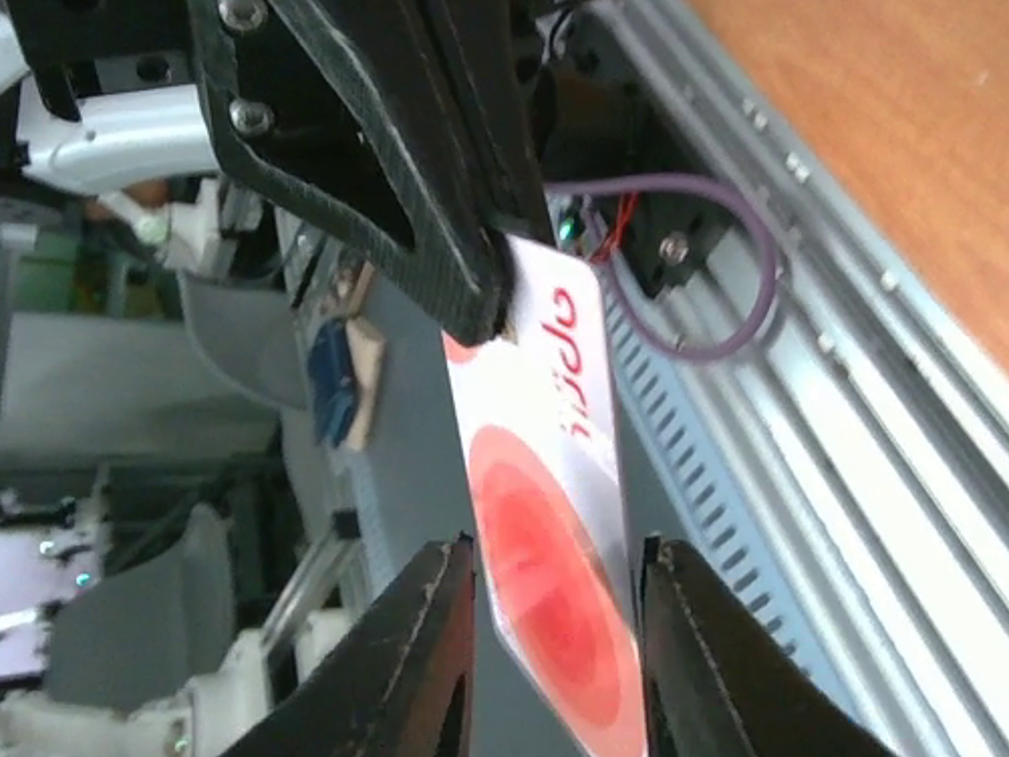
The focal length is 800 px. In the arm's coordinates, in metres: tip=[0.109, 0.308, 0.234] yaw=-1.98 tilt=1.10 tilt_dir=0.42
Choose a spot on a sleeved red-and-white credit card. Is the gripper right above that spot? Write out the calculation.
Sleeved red-and-white credit card: pixel (532, 389)
Where the gripper would land: (557, 578)
Offset right in the picture ≈ -0.008 m
Offset up in the picture ≈ 0.024 m
Picture right, in the arm's axes = (cos(yaw), sin(yaw)) = (cos(-1.98), sin(-1.98)) = (-0.398, -0.917)
Picture up, in the arm's axes = (-sin(yaw), cos(yaw)) = (0.917, -0.398)
Move = offset right · picture right + offset up · picture up = -0.008 · (-0.398, -0.917) + 0.024 · (0.917, -0.398) = (0.025, -0.002) m
New position = tip + move = (0.109, 0.308) + (0.025, -0.002) = (0.134, 0.306) m
Length of the move = √(0.025² + (-0.002)²) = 0.025 m
Lined up (within 0.02 m)? 0.025 ≥ 0.02, so no
